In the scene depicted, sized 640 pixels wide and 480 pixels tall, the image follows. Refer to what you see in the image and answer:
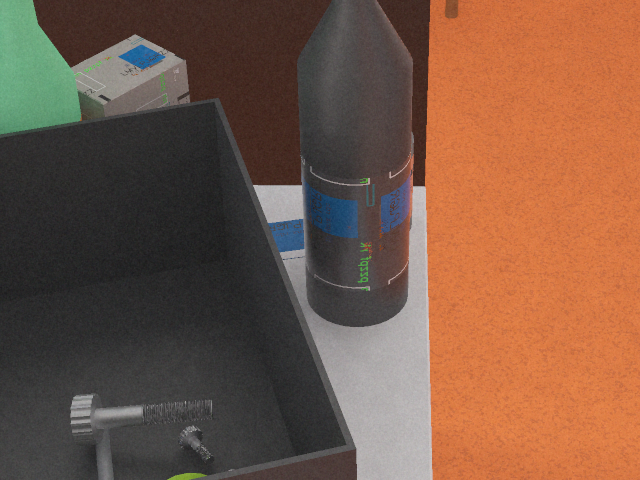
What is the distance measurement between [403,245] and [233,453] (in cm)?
22.3

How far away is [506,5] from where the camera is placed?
3.011 metres

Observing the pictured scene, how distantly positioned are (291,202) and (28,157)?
281mm

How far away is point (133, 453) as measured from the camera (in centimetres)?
104.4

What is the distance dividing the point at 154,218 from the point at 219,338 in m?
0.120

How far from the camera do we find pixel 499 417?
2.053 metres

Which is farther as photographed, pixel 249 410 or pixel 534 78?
pixel 534 78

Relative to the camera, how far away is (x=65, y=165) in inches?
43.90

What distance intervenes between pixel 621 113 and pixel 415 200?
148.9cm

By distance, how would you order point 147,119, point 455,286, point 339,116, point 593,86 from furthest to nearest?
1. point 593,86
2. point 455,286
3. point 147,119
4. point 339,116

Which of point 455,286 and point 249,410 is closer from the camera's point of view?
point 249,410

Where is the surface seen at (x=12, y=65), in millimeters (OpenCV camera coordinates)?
(-242, -137, 1076)

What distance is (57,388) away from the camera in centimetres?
110.0

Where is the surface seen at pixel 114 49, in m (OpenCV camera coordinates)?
(-0.179, -0.166, 1.192)

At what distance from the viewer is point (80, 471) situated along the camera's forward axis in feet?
3.382

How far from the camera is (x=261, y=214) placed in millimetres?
998

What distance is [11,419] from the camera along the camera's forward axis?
3.525ft

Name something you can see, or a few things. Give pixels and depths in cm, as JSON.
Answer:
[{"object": "bolt", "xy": [194, 442], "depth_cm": 103.3}]
